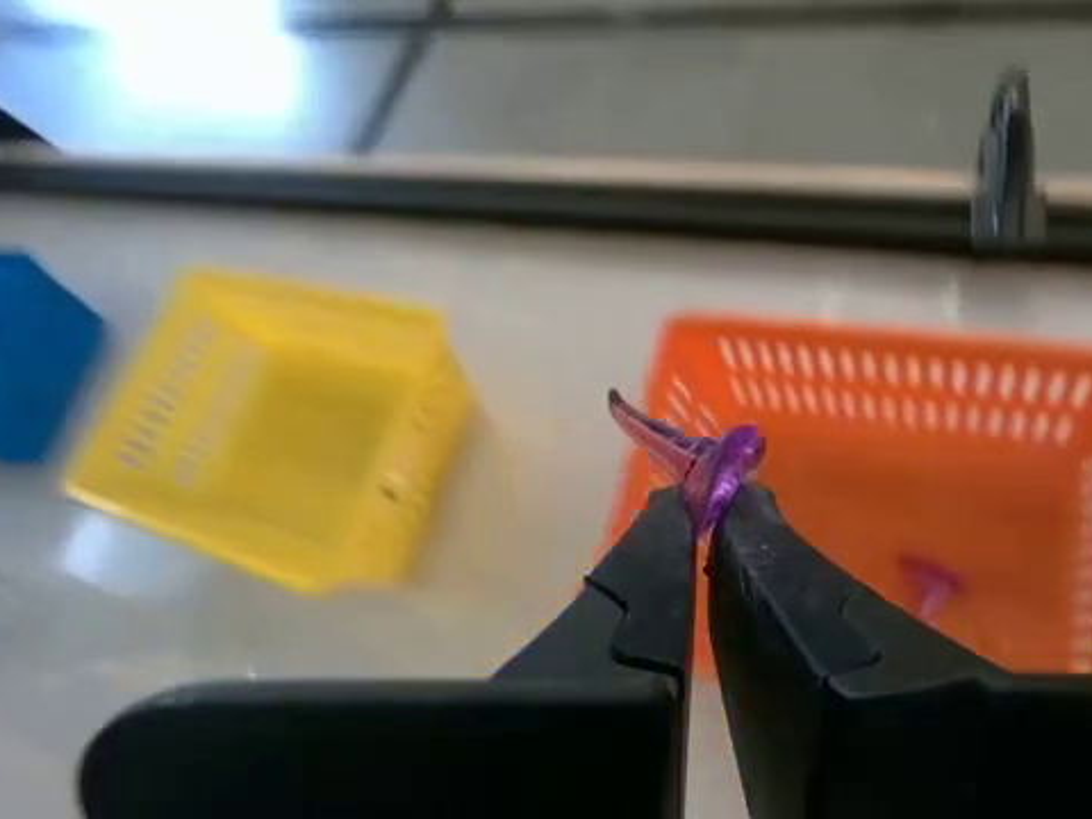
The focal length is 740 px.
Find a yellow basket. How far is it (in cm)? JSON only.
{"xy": [267, 451], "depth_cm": 35.3}
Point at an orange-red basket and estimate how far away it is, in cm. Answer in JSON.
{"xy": [970, 458], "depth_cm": 26.2}
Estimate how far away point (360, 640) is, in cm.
30.6
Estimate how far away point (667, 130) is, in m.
1.52
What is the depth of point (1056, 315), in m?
0.28
